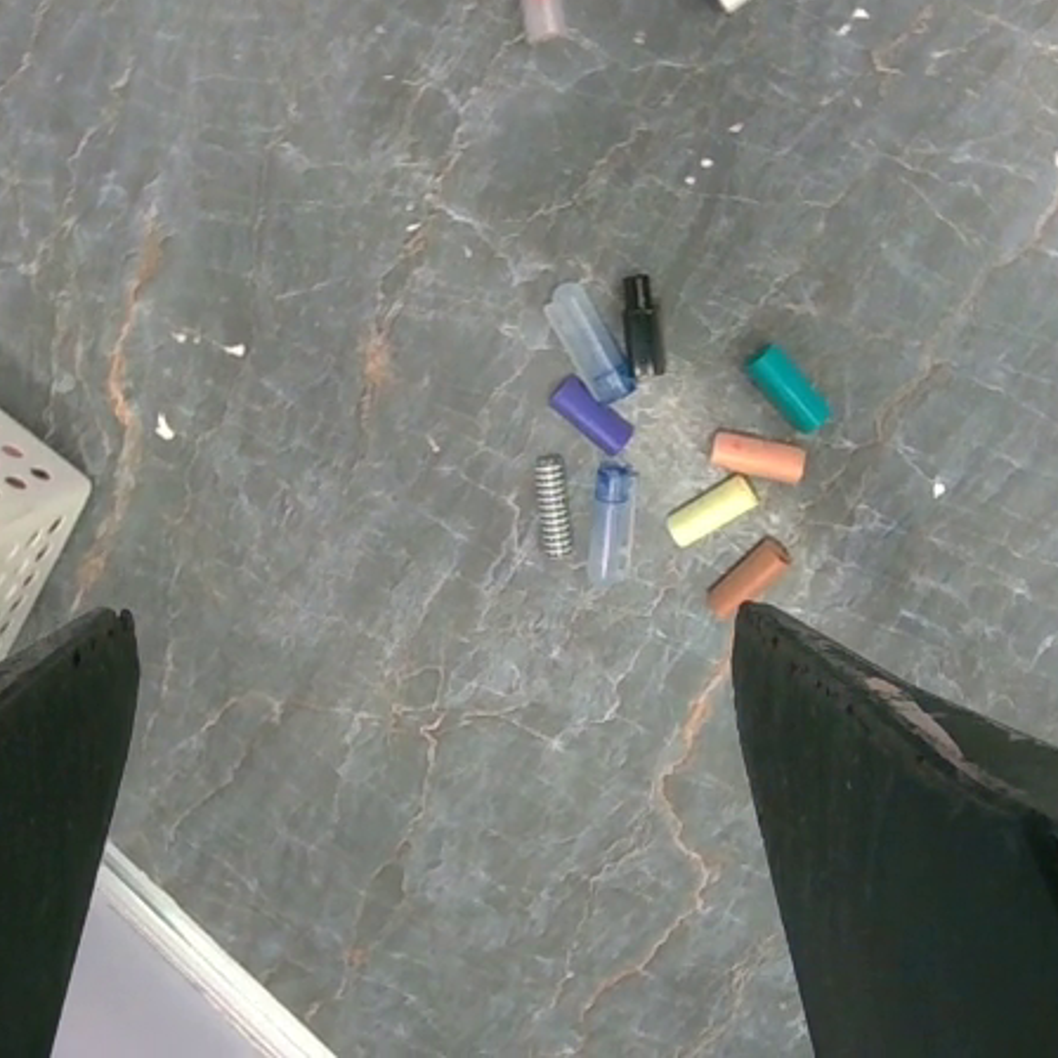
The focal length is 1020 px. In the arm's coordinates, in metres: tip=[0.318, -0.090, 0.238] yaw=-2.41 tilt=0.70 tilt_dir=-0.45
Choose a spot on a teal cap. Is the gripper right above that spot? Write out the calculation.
Teal cap: at (778, 379)
Where the gripper would land: (626, 400)
Offset right in the picture ≈ 0.050 m
Offset up in the picture ≈ 0.009 m
Picture right, in the arm's axes = (cos(yaw), sin(yaw)) = (cos(-2.41), sin(-2.41)) = (-0.744, -0.668)
Picture up, in the arm's axes = (-sin(yaw), cos(yaw)) = (0.668, -0.744)
Move = offset right × picture right + offset up × picture up = 0.050 × (-0.744, -0.668) + 0.009 × (0.668, -0.744) = (-0.031, -0.040) m
Target = tip + move = (0.318, -0.090) + (-0.031, -0.040) = (0.287, -0.130) m
Length of the move = √((-0.031)² + (-0.040)²) = 0.051 m
Lined up (within 0.02 m)? 0.051 ≥ 0.02, so no
